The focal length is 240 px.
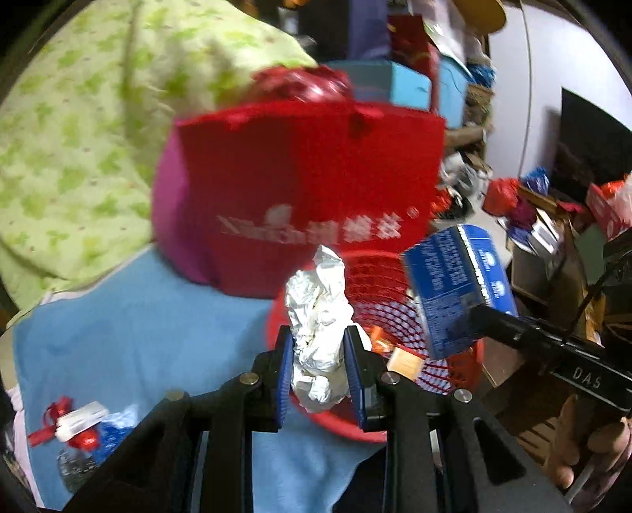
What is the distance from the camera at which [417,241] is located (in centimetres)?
31.7

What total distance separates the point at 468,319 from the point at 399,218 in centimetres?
17.8

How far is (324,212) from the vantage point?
267 mm

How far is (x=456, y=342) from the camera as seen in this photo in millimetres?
143

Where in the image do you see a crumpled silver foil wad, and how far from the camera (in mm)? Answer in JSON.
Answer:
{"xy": [318, 336], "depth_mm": 110}

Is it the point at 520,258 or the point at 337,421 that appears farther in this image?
the point at 520,258

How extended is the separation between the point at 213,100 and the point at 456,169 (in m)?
1.128

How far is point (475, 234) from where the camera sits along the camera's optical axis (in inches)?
5.98

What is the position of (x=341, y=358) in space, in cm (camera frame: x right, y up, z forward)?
(1.3, -4.3, 11.1)

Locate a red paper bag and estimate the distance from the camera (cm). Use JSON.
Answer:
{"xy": [312, 186], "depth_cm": 24.1}

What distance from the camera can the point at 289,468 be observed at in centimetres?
22.3

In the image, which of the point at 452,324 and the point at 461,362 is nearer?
the point at 452,324

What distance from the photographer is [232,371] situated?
0.335 m

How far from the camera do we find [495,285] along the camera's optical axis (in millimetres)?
137

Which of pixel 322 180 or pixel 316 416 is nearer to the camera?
pixel 316 416

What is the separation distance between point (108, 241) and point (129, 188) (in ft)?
0.707

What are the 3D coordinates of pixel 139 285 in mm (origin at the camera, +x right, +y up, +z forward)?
(-451, -41, 500)

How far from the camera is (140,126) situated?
52.6 cm

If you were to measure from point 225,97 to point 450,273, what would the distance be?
596 millimetres

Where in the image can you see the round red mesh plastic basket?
(446, 371)
